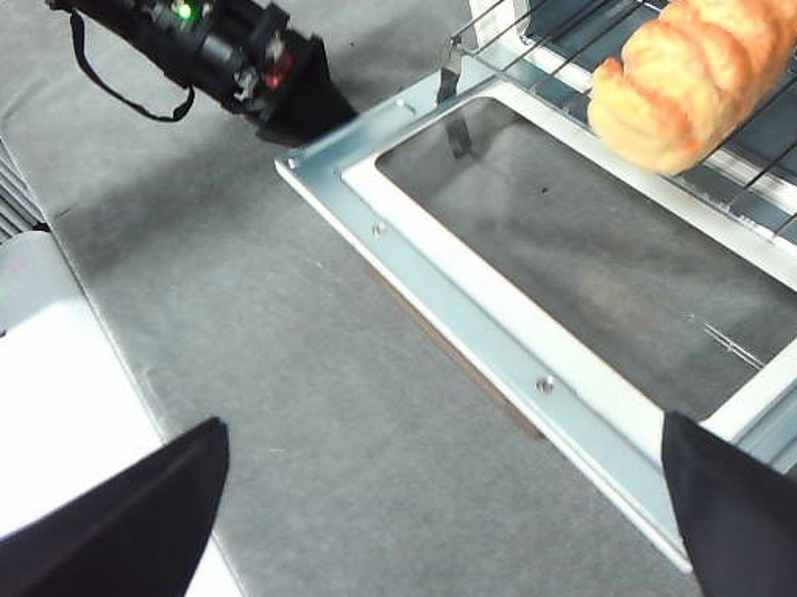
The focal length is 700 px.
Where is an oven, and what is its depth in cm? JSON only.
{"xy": [741, 293], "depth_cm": 36.0}
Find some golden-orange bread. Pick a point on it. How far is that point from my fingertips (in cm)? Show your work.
Where the fingertips would meet: pixel (449, 437), depth ≈ 12.3 cm
Golden-orange bread: pixel (701, 64), depth ≈ 29.0 cm
Forward = object depth - fingertip depth = 29.0 - 12.3 = 16.7 cm
Right of the fingertips ≈ 10.5 cm
Down from the fingertips ≈ -11.4 cm
Straight-line distance = sqrt(forward^2 + right^2 + down^2) = sqrt(16.7^2 + 10.5^2 + (-11.4)^2) = 22.8 cm
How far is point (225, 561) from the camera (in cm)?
33.7
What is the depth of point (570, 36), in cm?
44.1
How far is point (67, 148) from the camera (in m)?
0.544
